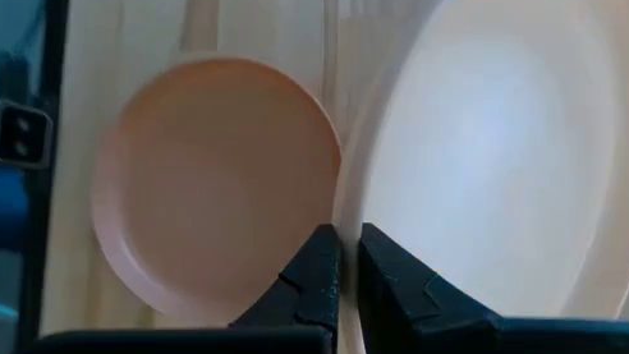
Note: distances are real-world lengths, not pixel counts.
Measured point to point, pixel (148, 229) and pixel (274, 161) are eleven centimetres apart.
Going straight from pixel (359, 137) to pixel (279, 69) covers twenty centimetres.
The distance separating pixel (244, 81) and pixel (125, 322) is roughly twenty centimetres.
